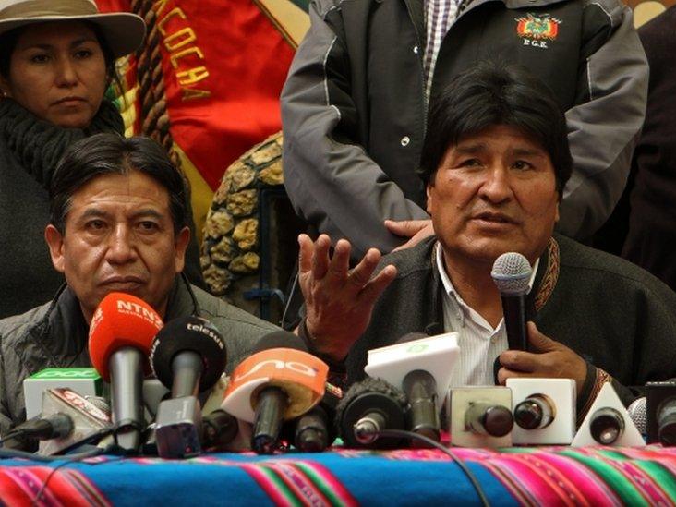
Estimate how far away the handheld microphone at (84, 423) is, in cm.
445.3
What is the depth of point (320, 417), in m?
4.28
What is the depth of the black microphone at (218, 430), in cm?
429.7
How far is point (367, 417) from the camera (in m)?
4.21
